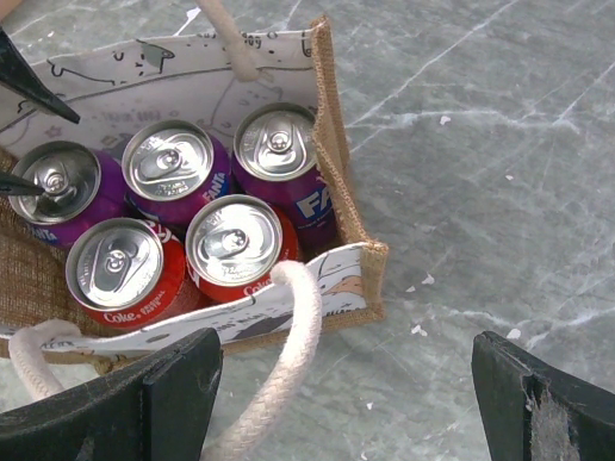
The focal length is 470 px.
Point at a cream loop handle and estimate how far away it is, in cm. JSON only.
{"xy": [229, 35], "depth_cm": 23.7}
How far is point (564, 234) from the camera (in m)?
0.382
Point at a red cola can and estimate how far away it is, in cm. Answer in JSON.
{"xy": [129, 279], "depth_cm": 25.4}
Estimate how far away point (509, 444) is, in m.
0.116
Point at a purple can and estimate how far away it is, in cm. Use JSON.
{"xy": [81, 179], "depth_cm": 27.1}
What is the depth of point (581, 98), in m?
0.417
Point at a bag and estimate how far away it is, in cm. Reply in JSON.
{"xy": [125, 86], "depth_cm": 26.0}
